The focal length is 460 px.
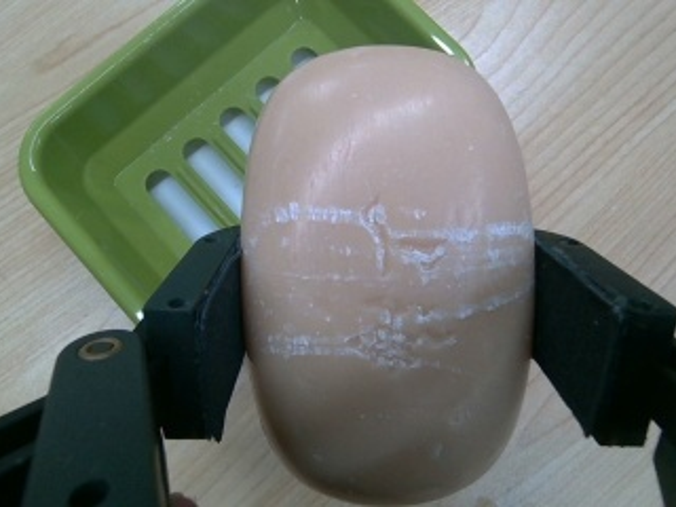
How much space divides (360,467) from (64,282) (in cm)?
14.1

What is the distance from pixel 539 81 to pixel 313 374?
0.524 ft

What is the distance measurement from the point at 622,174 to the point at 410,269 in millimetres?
145

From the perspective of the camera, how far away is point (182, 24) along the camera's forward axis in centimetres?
14.4

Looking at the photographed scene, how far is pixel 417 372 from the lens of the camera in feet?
0.244

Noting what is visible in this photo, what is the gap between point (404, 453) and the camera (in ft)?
0.250

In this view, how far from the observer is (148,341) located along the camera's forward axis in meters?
0.068

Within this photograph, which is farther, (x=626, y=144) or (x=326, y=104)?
(x=626, y=144)

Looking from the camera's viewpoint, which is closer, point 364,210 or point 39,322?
point 364,210

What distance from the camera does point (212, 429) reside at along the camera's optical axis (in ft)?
0.242

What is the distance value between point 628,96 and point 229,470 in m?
0.207

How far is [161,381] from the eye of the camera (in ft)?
0.228

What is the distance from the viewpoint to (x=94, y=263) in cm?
13.5

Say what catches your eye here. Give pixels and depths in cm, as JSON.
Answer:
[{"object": "dish", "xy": [144, 159], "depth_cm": 16.4}]

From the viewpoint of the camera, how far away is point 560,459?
16.1 cm

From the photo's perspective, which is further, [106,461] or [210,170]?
[210,170]

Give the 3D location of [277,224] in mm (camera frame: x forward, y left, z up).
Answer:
(76, 10, 5)

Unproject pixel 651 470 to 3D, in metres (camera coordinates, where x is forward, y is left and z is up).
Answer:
(0.160, -0.111, -0.076)
